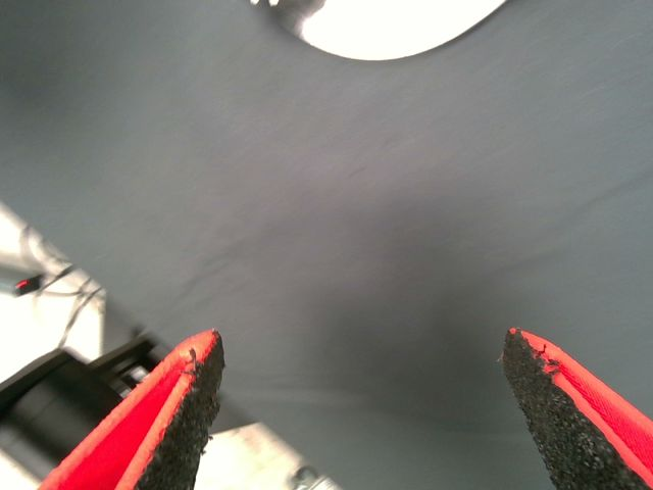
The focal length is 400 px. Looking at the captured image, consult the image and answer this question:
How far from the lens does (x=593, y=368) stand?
0.636 feet

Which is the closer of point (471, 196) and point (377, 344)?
point (471, 196)

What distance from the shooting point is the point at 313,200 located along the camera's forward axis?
19.7 centimetres

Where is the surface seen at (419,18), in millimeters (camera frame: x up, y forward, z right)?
(99, 165, 39)

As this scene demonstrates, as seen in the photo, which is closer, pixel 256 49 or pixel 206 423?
pixel 206 423

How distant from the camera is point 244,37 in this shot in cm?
18.4

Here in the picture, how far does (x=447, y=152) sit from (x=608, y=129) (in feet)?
0.222

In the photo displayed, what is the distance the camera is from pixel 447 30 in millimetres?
164

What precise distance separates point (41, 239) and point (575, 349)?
30.1cm

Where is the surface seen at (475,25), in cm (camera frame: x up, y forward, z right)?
(9.7, 16.5, 6.3)

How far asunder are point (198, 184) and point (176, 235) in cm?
3.2

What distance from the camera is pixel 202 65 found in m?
0.191

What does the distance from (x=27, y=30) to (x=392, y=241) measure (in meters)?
0.220

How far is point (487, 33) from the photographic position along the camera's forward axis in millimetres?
166

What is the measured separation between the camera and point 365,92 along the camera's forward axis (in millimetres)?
181

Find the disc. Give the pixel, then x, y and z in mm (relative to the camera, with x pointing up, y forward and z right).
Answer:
(388,20), at (100, 168, 26)

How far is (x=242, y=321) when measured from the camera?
0.724ft

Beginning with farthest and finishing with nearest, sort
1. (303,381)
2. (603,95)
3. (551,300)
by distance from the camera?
(303,381), (551,300), (603,95)
